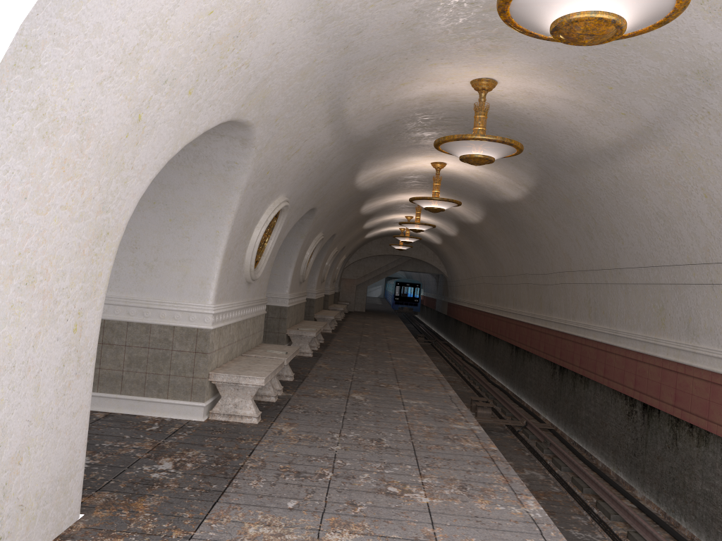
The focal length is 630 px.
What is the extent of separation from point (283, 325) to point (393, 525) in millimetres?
8621

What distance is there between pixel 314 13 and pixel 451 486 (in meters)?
3.82

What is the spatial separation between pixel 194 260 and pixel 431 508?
11.7 feet

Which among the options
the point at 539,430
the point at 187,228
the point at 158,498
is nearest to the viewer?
the point at 158,498

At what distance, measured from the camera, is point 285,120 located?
5.91 meters

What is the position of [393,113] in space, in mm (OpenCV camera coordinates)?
(421, -2013, 8022)

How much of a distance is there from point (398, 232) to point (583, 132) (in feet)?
68.2

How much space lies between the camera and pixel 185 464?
511 centimetres

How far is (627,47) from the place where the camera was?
17.9ft

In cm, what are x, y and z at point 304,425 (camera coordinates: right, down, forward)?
(-62, 169, 683)

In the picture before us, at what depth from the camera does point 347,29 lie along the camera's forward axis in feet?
16.0

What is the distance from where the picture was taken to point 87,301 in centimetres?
366

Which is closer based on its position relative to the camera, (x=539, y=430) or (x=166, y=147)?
(x=166, y=147)

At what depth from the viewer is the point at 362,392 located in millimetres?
9139

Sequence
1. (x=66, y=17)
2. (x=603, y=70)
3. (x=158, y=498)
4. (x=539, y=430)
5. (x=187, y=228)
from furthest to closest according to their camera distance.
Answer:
1. (x=539, y=430)
2. (x=187, y=228)
3. (x=603, y=70)
4. (x=158, y=498)
5. (x=66, y=17)

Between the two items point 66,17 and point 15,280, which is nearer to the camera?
point 66,17

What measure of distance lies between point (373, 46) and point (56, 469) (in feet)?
13.4

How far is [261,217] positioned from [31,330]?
4751mm

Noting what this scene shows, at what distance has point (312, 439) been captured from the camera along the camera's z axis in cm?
627

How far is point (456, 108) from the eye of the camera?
8.20 meters

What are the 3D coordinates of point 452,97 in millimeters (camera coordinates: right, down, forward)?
(1128, -2138, 7724)

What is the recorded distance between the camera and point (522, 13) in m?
3.51

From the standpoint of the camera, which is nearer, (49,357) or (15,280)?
(15,280)
